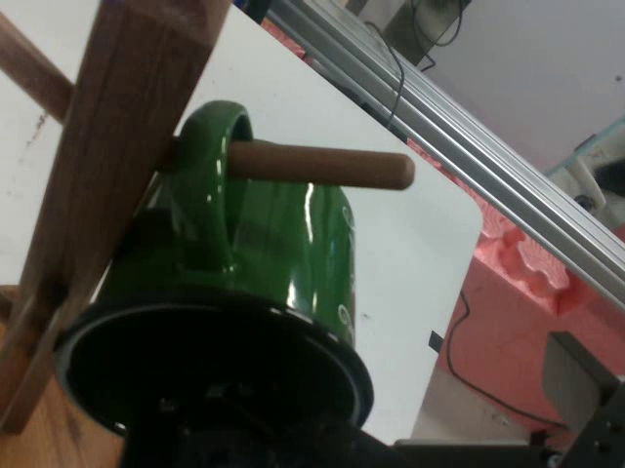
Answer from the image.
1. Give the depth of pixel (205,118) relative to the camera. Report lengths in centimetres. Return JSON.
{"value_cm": 15.5}
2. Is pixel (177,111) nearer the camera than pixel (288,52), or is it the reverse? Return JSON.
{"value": "pixel (177,111)"}
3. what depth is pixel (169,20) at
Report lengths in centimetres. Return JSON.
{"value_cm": 11.6}
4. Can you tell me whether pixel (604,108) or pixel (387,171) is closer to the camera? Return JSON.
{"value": "pixel (387,171)"}
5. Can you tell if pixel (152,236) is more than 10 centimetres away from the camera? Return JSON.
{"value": true}
